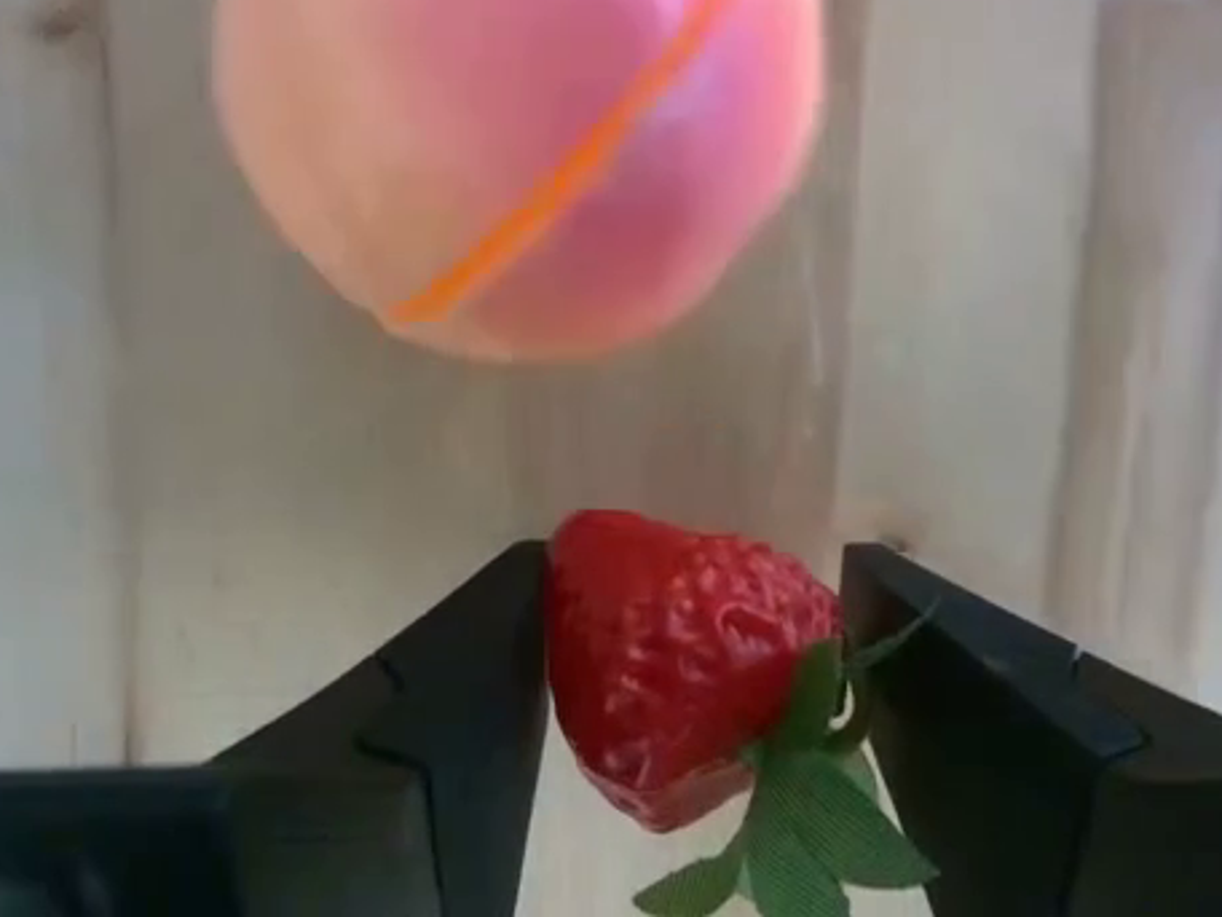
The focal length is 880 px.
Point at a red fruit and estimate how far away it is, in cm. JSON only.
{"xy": [690, 612], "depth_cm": 8.5}
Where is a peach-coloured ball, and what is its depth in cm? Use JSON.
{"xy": [422, 71], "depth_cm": 6.1}
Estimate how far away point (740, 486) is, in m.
0.12
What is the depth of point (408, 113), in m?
0.06
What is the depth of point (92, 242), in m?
0.10
